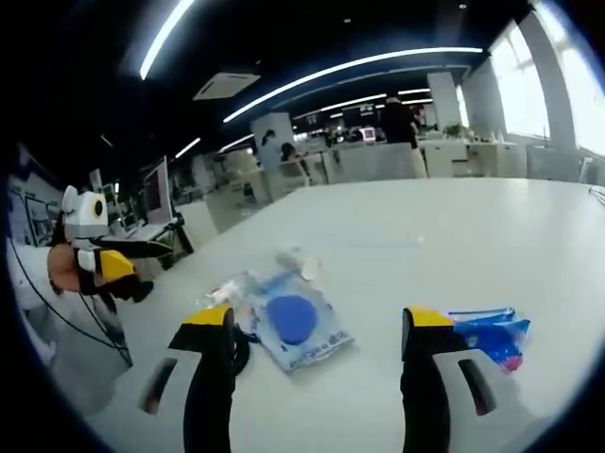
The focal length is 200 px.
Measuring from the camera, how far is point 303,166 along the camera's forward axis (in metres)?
2.882

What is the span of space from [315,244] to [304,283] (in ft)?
0.578

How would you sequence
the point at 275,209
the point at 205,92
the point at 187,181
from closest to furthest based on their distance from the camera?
the point at 275,209, the point at 205,92, the point at 187,181

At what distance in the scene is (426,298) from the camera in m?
0.267

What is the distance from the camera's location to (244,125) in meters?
4.695

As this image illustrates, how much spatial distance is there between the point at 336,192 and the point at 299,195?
0.228 m

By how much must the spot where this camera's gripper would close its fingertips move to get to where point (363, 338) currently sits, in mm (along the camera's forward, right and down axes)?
(111, 59, 109)

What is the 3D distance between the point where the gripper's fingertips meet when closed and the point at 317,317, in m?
0.183

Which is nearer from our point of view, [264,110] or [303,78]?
[303,78]

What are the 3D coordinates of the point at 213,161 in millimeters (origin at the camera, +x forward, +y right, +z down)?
(4705, -2658, -1565)

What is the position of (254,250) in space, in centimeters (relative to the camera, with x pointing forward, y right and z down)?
(58.7, -17.7, 9.1)

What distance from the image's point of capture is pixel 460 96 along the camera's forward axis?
3.603m

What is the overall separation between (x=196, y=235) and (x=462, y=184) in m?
2.285

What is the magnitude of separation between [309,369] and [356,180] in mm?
1182

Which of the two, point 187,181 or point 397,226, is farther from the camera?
point 187,181

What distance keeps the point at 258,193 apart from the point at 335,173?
1.879 metres

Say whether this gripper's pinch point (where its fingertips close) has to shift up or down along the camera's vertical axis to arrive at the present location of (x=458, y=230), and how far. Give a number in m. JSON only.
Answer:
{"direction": "up", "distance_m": 0.030}

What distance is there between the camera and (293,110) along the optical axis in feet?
15.781

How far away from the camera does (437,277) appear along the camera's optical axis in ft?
0.981

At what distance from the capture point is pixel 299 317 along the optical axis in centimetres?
29.1

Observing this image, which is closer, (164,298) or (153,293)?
(164,298)

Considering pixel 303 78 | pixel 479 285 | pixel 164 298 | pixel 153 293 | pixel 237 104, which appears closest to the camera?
pixel 479 285

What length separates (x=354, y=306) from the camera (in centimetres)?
30.2

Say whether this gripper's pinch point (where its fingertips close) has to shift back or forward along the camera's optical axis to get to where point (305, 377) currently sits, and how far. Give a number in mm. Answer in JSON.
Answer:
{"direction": "forward", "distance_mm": 71}

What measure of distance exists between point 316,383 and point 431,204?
2.001ft

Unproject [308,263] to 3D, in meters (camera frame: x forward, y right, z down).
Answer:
(0.383, -0.009, 0.084)

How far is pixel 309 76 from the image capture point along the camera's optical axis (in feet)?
11.140
